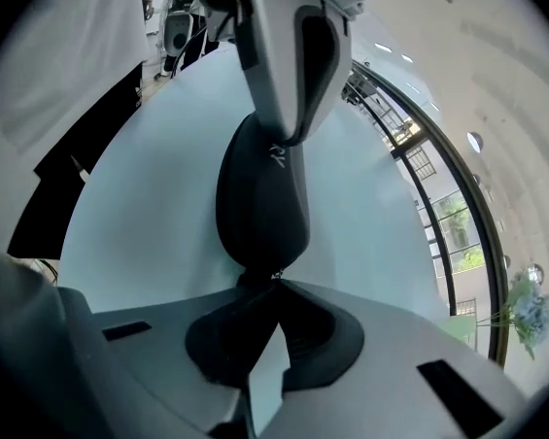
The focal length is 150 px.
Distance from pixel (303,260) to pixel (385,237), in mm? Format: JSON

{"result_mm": 193}

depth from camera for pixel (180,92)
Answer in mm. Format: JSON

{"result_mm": 148}

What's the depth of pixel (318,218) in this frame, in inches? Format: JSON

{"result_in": 6.7}

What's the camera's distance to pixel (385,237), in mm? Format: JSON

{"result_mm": 226}

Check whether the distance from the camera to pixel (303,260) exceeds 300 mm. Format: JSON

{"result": false}

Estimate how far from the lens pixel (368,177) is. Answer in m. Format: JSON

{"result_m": 0.288}

